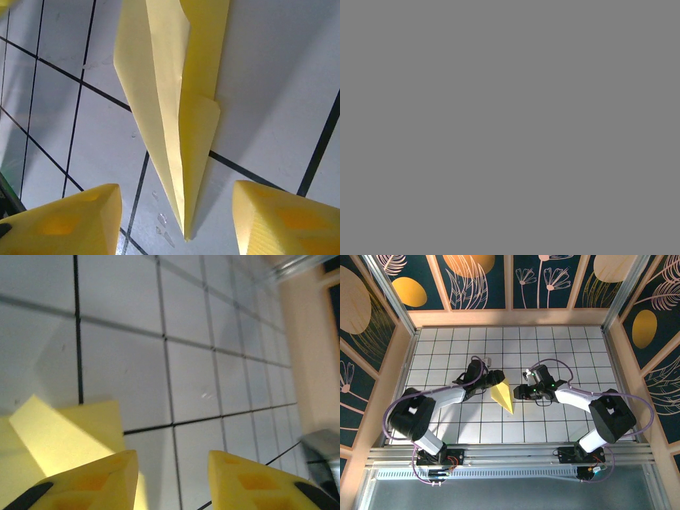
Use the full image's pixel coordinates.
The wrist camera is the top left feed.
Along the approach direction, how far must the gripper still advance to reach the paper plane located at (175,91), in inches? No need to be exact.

3

